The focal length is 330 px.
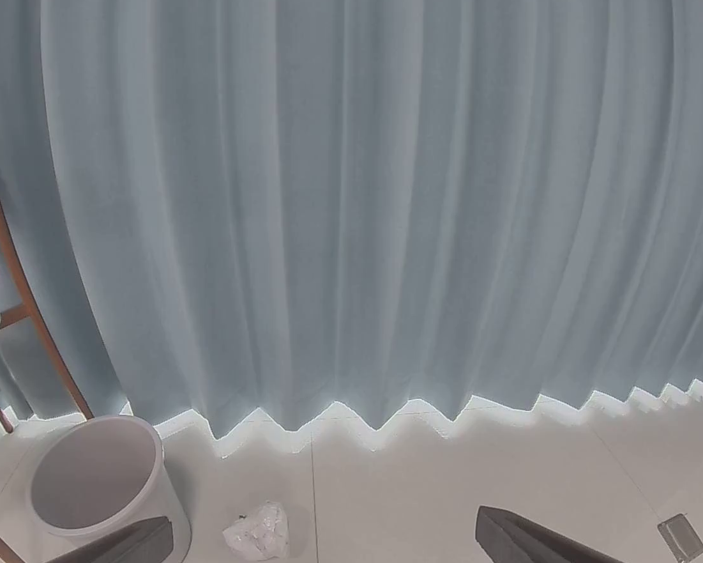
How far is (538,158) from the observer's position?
1.765 feet

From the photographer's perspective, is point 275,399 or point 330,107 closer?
point 330,107

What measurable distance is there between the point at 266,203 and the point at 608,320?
2.525 ft

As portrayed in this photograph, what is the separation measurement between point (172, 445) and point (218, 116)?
0.720 m

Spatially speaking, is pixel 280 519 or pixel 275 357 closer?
pixel 280 519

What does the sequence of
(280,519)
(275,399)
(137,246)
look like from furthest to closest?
1. (275,399)
2. (137,246)
3. (280,519)

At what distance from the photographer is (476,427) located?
31.26 inches

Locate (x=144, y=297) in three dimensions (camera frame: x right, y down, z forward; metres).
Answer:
(-0.416, 0.016, 0.604)

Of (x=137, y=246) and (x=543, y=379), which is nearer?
(x=137, y=246)

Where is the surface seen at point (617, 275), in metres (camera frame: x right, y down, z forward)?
(0.579, -0.042, 0.630)

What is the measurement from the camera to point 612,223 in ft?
1.935

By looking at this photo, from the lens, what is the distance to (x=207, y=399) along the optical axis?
634mm

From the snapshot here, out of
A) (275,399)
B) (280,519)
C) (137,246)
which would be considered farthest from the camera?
(275,399)

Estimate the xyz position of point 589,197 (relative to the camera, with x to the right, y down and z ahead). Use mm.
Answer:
(446, -179, 568)

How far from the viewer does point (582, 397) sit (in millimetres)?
771

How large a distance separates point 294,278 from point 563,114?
0.552 m

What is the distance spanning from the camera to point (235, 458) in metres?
0.666

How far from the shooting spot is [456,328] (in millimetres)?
686

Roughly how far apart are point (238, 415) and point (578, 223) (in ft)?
2.740

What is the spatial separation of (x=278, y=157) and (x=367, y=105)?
16.8 centimetres

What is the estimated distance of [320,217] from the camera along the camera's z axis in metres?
0.577

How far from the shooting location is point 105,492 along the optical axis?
427 mm

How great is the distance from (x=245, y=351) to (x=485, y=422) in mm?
650
